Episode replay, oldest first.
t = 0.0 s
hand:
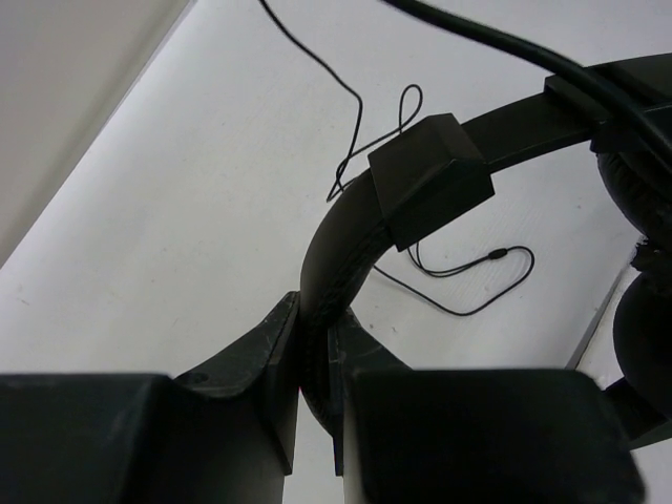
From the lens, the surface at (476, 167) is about 89 mm away.
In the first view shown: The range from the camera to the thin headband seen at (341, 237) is 105 mm.
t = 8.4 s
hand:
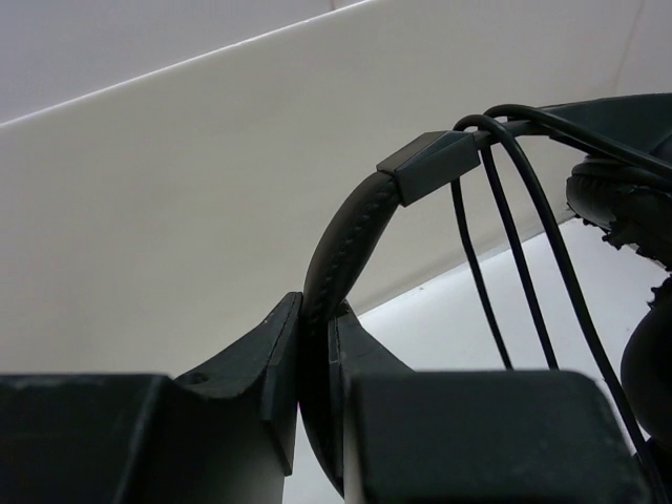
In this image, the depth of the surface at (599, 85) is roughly 769 mm.
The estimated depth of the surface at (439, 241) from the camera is 838 mm.
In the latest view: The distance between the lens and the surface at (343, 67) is 528 mm.
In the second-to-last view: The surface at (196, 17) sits 623 mm from the camera.
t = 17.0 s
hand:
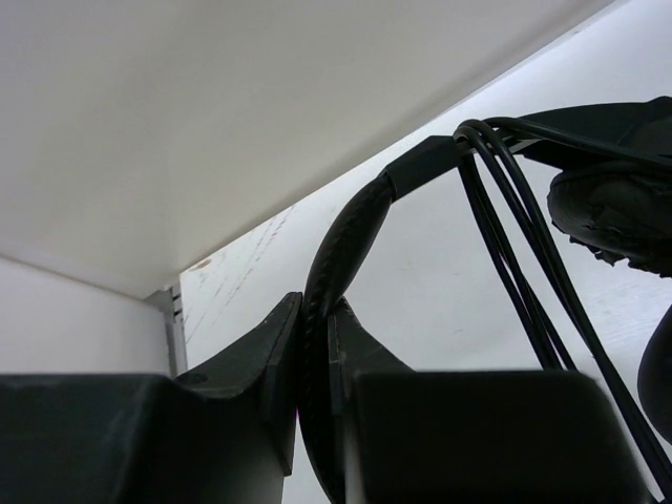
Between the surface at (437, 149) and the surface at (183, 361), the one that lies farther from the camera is the surface at (183, 361).
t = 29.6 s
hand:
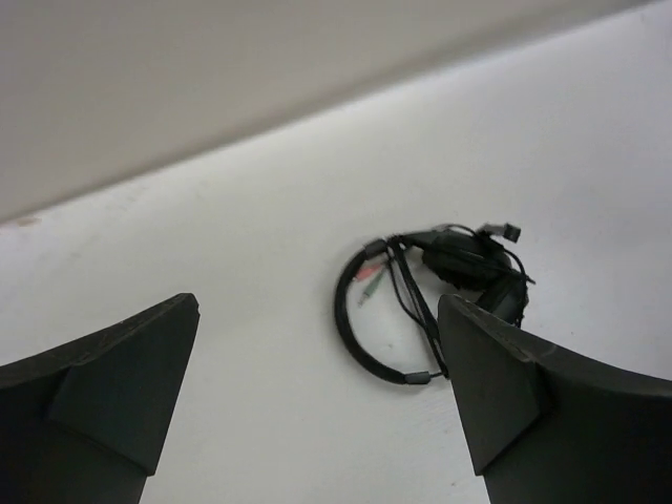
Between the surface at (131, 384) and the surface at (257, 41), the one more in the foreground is the surface at (131, 384).
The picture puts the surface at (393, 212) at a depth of 549 mm.
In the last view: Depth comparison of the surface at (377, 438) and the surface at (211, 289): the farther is the surface at (211, 289).
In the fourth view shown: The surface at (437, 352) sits 466 mm from the camera.
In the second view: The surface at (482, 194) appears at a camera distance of 810 mm.
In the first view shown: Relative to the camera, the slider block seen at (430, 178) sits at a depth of 90 mm.
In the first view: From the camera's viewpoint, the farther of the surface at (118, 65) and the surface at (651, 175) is the surface at (118, 65).
